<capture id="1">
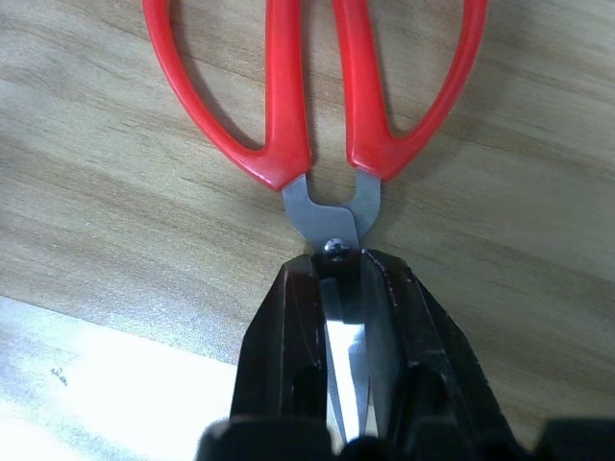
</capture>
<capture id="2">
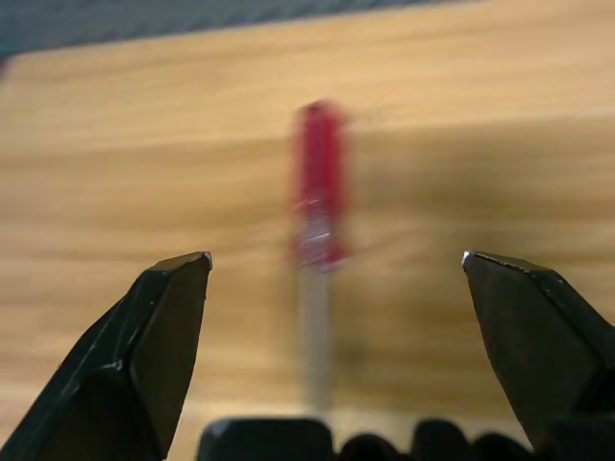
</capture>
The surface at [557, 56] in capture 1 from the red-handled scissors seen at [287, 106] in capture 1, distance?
3.4 inches
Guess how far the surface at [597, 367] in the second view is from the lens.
2.4 inches
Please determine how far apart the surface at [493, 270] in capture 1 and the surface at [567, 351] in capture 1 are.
1.3 inches
